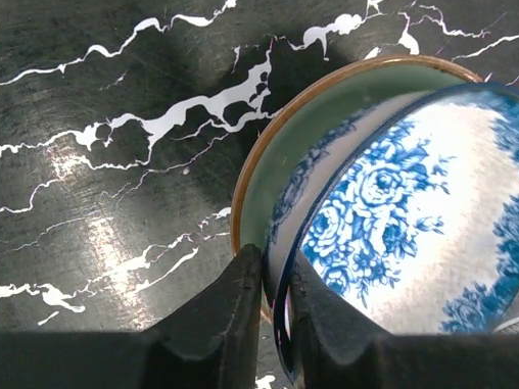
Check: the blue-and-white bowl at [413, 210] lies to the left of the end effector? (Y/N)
N

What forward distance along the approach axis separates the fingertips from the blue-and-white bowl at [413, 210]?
0.029 metres

